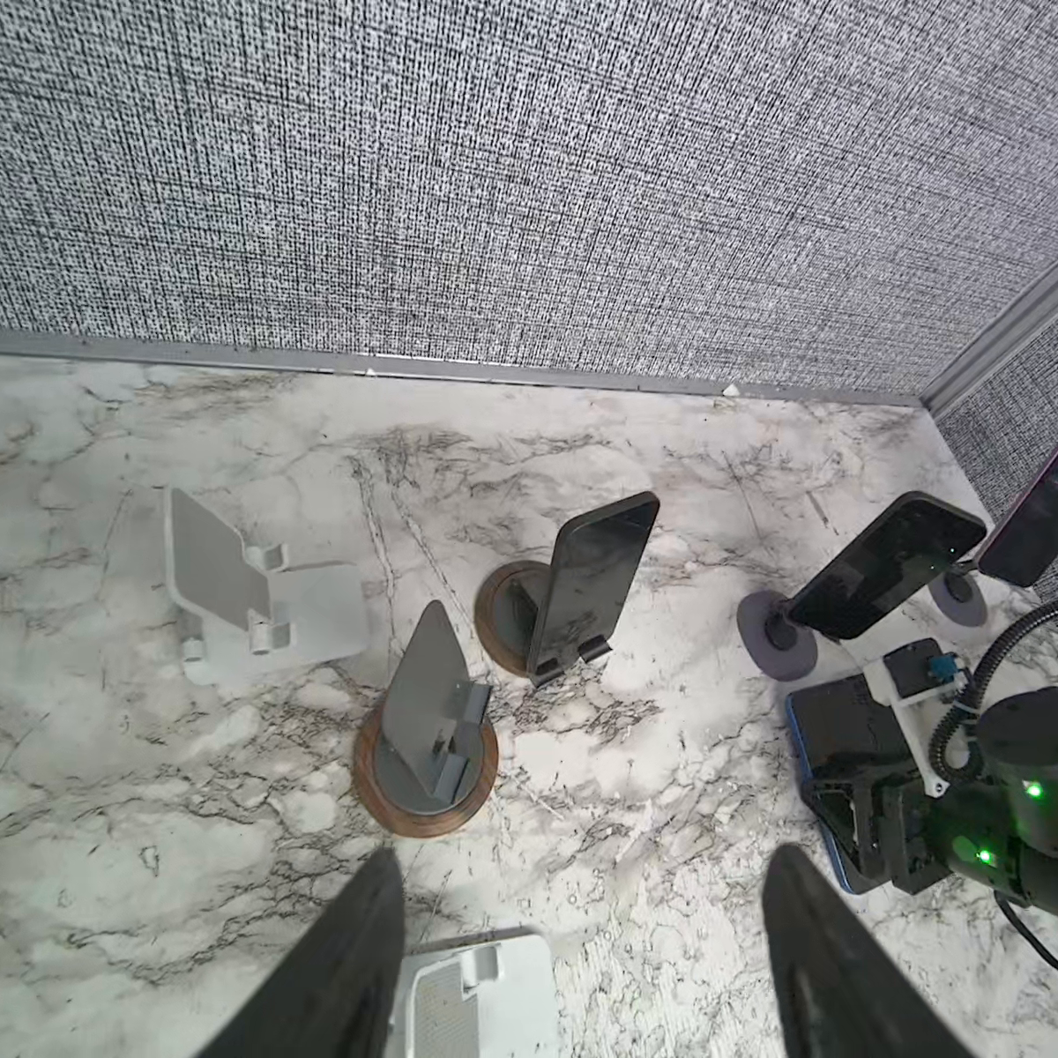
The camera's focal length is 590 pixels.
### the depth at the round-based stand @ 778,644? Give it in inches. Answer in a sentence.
From where the picture was taken, the round-based stand @ 778,644 is about 21.3 in away.

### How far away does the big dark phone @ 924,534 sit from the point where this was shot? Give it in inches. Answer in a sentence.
The camera sees the big dark phone @ 924,534 at a depth of 16.5 in.

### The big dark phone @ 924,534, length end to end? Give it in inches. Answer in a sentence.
At its longest, the big dark phone @ 924,534 measures roughly 5.6 in.

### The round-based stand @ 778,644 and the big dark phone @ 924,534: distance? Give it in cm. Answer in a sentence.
The straight-line distance between the round-based stand @ 778,644 and the big dark phone @ 924,534 is 16.6 cm.

